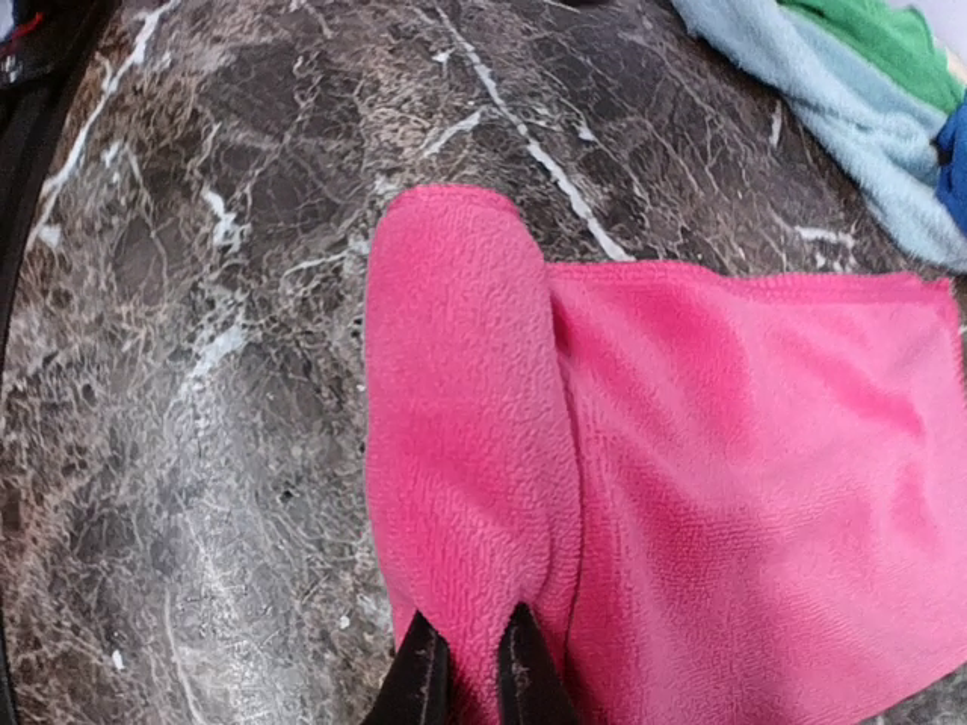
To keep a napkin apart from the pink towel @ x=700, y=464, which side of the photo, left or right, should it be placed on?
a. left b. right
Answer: a
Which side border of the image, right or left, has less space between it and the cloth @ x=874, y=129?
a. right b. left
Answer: a
